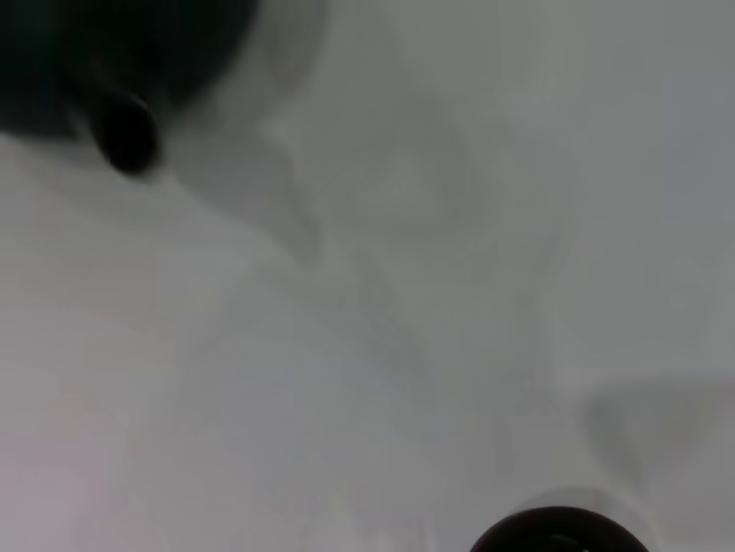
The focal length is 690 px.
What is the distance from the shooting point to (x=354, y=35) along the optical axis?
272mm

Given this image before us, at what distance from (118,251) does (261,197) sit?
5.3 cm

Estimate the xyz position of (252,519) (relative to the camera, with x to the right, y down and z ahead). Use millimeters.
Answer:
(-39, 76, 219)

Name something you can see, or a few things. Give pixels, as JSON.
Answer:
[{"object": "teapot", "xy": [115, 52]}]

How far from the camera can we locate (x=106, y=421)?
227mm

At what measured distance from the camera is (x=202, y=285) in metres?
0.24

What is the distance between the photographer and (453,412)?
232 mm

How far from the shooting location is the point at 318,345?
0.24 metres

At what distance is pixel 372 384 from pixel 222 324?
5.5cm

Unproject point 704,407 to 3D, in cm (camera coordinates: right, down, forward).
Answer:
(11.1, 4.4, 23.6)

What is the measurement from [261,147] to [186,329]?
0.236 ft

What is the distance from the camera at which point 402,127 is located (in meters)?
0.26

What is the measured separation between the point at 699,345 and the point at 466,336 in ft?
0.26

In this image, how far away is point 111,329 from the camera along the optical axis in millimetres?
236

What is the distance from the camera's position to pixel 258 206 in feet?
0.82
